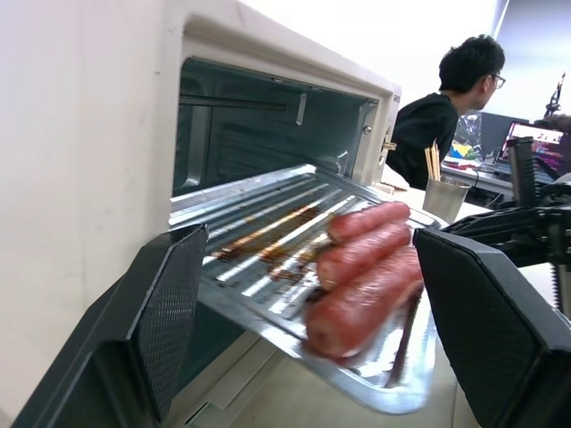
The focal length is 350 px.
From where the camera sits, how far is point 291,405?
22.7cm

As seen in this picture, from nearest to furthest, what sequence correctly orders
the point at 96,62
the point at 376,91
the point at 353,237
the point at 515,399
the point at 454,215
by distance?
the point at 515,399 → the point at 96,62 → the point at 353,237 → the point at 376,91 → the point at 454,215

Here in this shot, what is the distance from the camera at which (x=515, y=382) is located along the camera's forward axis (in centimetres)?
6.1

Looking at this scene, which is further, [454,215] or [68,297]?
[454,215]

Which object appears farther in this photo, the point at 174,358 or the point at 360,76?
the point at 360,76

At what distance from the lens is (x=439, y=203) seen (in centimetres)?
64.1

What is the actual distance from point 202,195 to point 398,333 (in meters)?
0.159

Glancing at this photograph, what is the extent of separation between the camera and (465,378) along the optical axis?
7.5 centimetres

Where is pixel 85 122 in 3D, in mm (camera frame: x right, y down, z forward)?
(-59, -28, 103)

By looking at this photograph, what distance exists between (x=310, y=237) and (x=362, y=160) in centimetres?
16.3

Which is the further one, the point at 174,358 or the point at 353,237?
the point at 353,237

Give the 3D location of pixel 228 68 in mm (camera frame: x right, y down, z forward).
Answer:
(-23, -60, 144)

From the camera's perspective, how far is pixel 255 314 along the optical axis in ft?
0.508

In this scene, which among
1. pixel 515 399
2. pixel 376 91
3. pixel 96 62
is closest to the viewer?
pixel 515 399

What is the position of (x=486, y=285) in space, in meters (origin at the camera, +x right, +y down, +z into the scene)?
(0.040, 0.014, 0.069)

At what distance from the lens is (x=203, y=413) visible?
20.3 centimetres

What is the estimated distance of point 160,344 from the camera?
0.067 meters

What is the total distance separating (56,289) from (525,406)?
13.9 centimetres

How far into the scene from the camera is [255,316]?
15.3cm

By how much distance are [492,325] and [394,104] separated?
352 mm

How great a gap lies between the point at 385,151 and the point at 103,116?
0.355m

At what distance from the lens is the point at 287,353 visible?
0.136m
